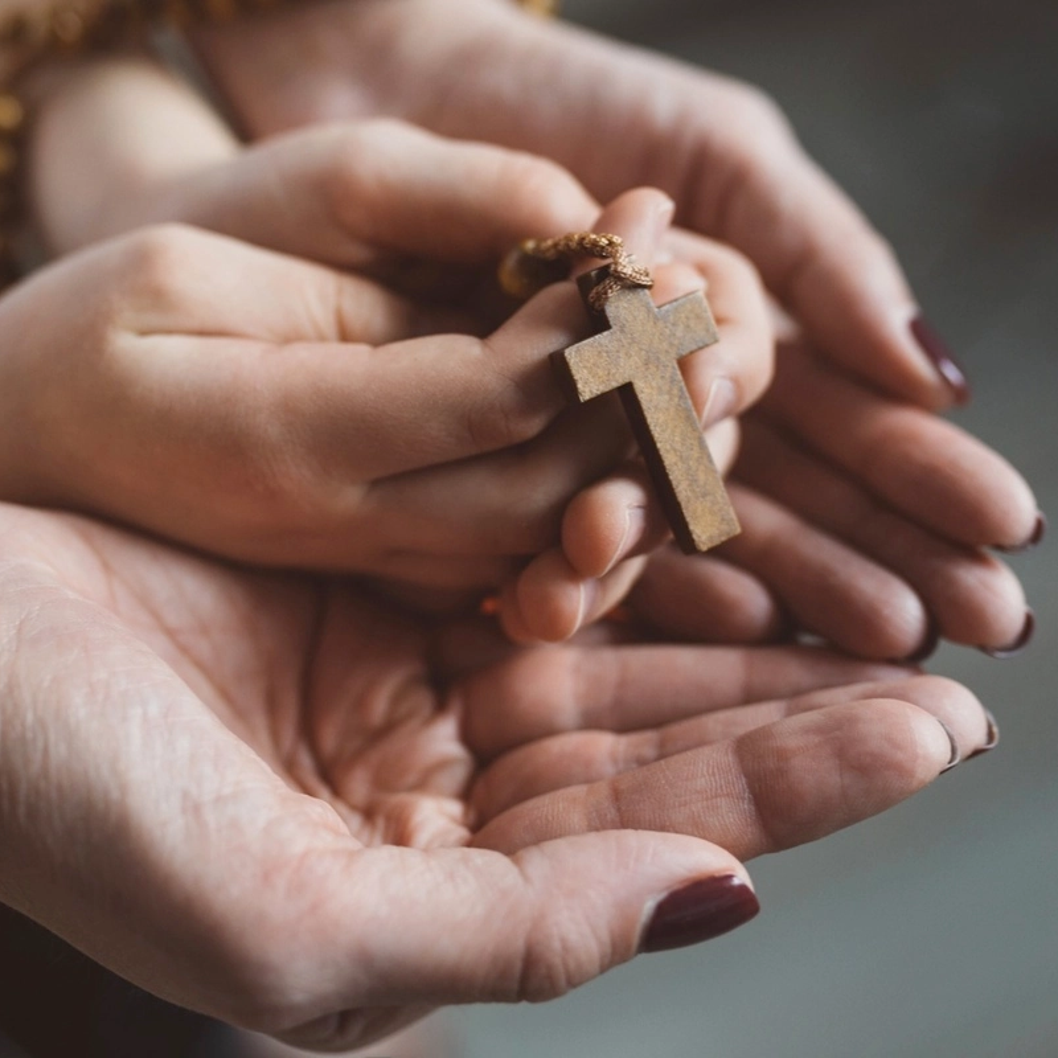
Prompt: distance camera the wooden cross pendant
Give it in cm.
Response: 23.4cm.

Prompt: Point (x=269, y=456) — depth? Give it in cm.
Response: 24.2cm.

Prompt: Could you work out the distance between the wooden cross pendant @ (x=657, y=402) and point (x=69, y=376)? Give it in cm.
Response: 8.5cm.

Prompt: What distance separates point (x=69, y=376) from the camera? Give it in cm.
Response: 25.3cm.

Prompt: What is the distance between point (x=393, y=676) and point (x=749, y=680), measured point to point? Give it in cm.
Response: 5.3cm.

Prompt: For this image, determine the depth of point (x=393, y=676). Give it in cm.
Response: 26.6cm.

